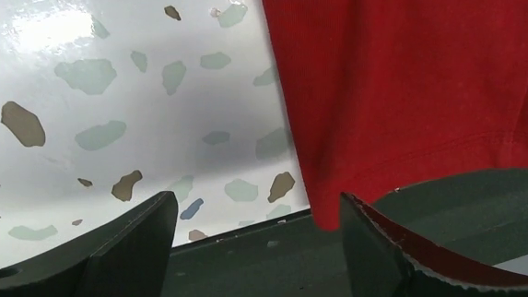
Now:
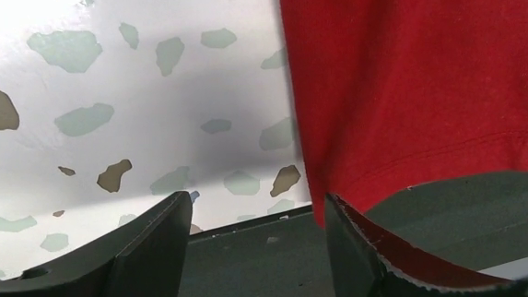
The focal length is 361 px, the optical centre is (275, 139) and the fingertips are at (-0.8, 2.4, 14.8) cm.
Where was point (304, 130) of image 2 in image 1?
[296, 137]
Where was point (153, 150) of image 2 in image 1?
[160, 161]
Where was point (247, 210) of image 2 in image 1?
[247, 216]
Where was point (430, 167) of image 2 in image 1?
[417, 168]
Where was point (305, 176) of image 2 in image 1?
[301, 181]
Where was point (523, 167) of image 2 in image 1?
[504, 165]
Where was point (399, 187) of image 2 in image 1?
[389, 189]
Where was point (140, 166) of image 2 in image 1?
[149, 176]
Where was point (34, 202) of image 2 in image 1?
[57, 212]
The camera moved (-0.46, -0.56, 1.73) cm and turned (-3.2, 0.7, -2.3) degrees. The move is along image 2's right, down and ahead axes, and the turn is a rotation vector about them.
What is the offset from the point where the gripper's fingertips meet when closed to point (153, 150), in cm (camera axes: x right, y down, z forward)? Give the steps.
Match in image 1: (160, 161)
Lens distortion: small
With the camera's turn undone = (160, 161) rotated by (3.2, -0.7, 2.3) degrees = (155, 136)
Shift in y = 136 - 150 = -14 px
Pixels from centre = 136 - 139 = -3 px
Depth = (focal length * move down - pixels from centre * move ahead) / shift = (361 * (-0.56) - (-3) * 1.73) / (-14) = (-202.16 - (-5.19)) / (-14) = -196.97 / (-14) = 14.1 cm
Right of the camera = (x - centre x) * depth / focal length = (153 - 275) * 14.1 / 361 = -4.8 cm
Down from the camera = (y - centre y) * depth / focal length = (150 - 139) * 14.1 / 361 = 0.4 cm
From the fingertips = (right, down, depth) - fingertips = (-4.8, 0.4, 14.1) - (-0.8, 2.4, 14.8) = (-4.0, -2.0, -0.7) cm
Is that point where the fingertips would close? no
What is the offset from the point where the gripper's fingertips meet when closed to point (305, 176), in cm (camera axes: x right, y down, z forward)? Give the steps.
Match in image 1: (301, 181)
Lens distortion: small
With the camera's turn undone = (301, 181) rotated by (3.2, -0.7, 2.3) degrees = (295, 162)
Shift in y = 162 - 176 = -14 px
Pixels from centre = 162 - 139 = 23 px
Depth = (focal length * move down - pixels from centre * move ahead) / shift = (361 * (-0.56) - 23 * 1.73) / (-14) = (-202.16 - 39.79) / (-14) = -241.95 / (-14) = 17.3 cm
Right of the camera = (x - centre x) * depth / focal length = (305 - 275) * 17.3 / 361 = 1.4 cm
Down from the camera = (y - centre y) * depth / focal length = (176 - 139) * 17.3 / 361 = 1.8 cm
From the fingertips = (right, down, depth) - fingertips = (1.4, 1.8, 17.3) - (-0.8, 2.4, 14.8) = (2.2, -0.6, 2.5) cm
Is that point where the fingertips would close? no
